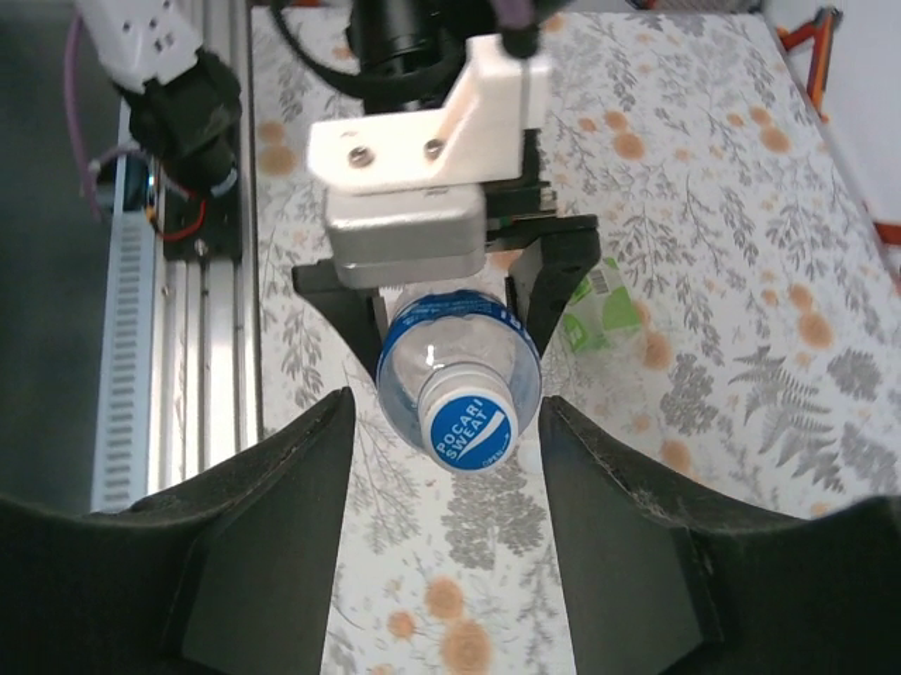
Input: Estimate from the photo: is the bottle more than 4 centimetres from the gripper's fingertips in a straight line?
A: Yes
B: No
Output: B: No
Input: Measured from the camera's view, what's the offset of the small white cap at pixel (468, 414) from the bottle at pixel (458, 376) in left/right, up/down and forward/back?
Output: 0.3 centimetres right, 1.0 centimetres down, 1.1 centimetres back
